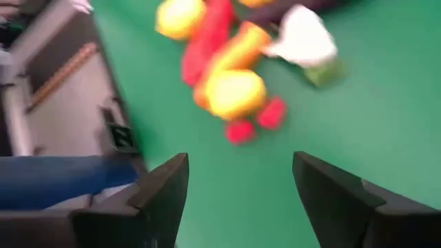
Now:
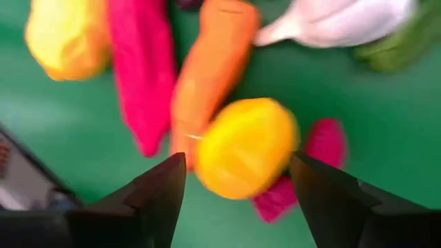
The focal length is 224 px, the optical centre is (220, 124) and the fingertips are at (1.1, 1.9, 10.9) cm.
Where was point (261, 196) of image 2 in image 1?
[231, 122]
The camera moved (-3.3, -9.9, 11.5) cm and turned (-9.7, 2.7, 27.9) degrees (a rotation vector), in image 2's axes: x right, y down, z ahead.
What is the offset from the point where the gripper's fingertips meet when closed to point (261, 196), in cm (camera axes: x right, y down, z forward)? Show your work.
In image 1: (231, 122)
Lens distortion: small
With the camera's turn undone = (231, 122) rotated by (9.7, -2.7, -27.9) degrees = (209, 83)
Parallax in y = 83 - 196 = -113 px
Pixels from centre = 83 - 124 = -41 px
Depth = (focal length · move down - pixels from centre · move ahead) / parallax = (224 · (-9.9) - (-41) · 11.5) / (-113) = (-2217.6 - (-471.5)) / (-113) = -1746.1 / (-113) = 15.5 cm
Right of the camera = (x - centre x) · depth / focal length = (261 - 220) · 15.5 / 224 = 2.8 cm
Down from the camera = (y - centre y) · depth / focal length = (196 - 124) · 15.5 / 224 = 5.0 cm
From the fingertips = (right, down, depth) - fingertips = (2.8, 5.0, 15.5) - (1.1, 1.9, 10.9) = (1.7, 3.1, 4.6) cm
If I closed now, would that point be between the fingertips? no
